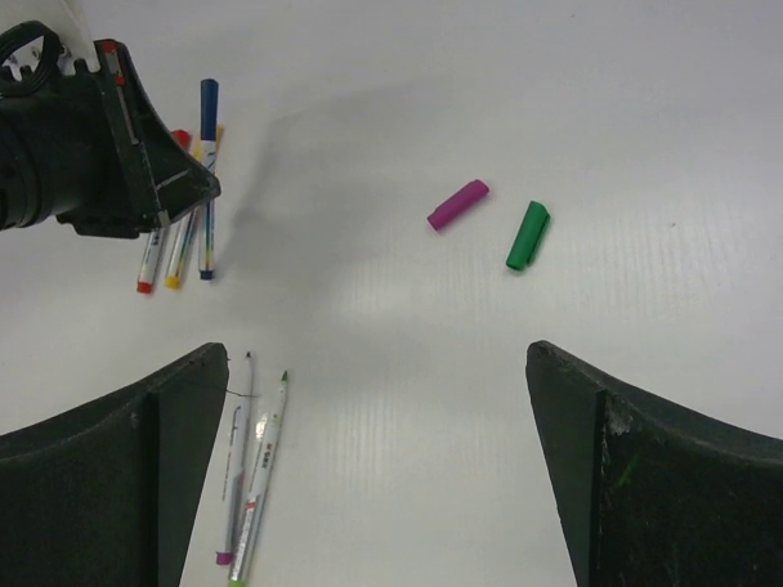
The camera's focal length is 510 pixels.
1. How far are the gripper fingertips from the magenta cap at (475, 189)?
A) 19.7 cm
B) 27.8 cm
A
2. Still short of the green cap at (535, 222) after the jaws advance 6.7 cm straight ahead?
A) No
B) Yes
B
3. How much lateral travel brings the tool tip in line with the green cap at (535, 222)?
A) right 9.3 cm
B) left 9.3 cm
A
